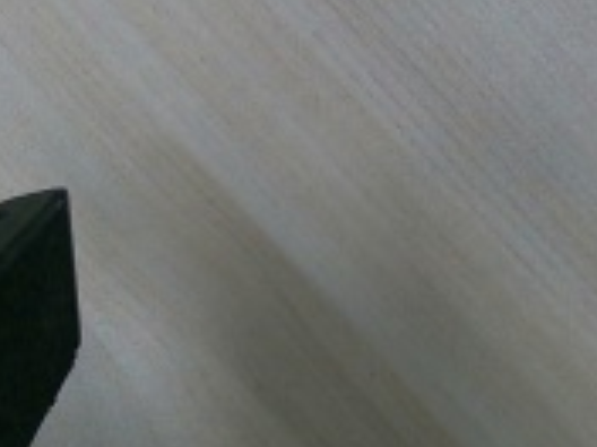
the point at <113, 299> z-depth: 5.2 in
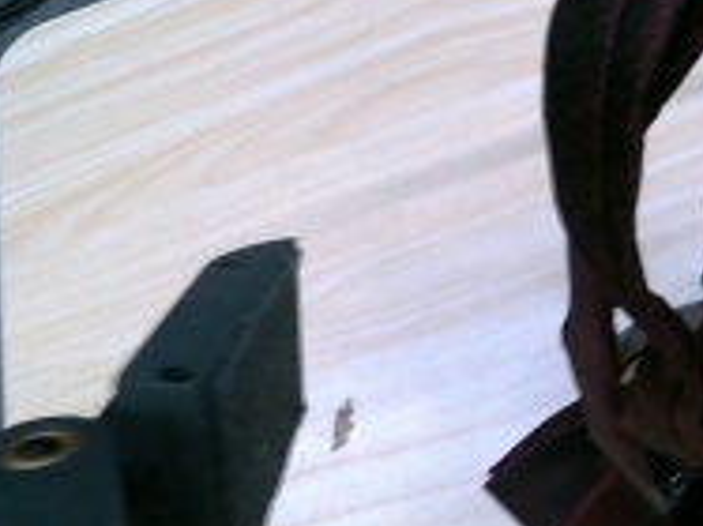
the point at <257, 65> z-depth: 12.8 in
